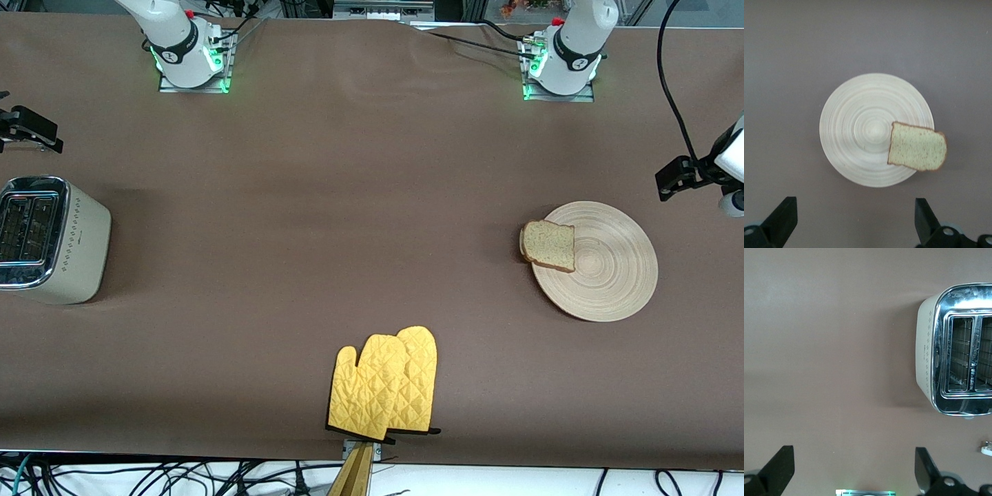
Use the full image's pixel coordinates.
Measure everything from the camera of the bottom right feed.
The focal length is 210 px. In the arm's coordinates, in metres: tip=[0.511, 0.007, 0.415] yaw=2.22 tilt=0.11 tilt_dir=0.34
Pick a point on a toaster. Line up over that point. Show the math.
Toaster: at (972, 349)
Where the gripper would land: (869, 365)
Offset right in the image ≈ 0.199 m
Offset up in the image ≈ 0.056 m
Image right, in the arm's axes = (cos(yaw), sin(yaw)) = (cos(2.22), sin(2.22)) = (-0.605, 0.797)
Image up, in the arm's axes = (-sin(yaw), cos(yaw)) = (-0.797, -0.605)
Move = offset right * image right + offset up * image up = 0.199 * (-0.605, 0.797) + 0.056 * (-0.797, -0.605) = (-0.165, 0.125) m
Target = tip + move = (0.511, 0.007) + (-0.165, 0.125) = (0.346, 0.132) m
Length of the move = sqrt((-0.165)^2 + 0.125^2) = 0.207 m
Lined up before the move (within 0.02 m)? 0.207 >= 0.02, so no
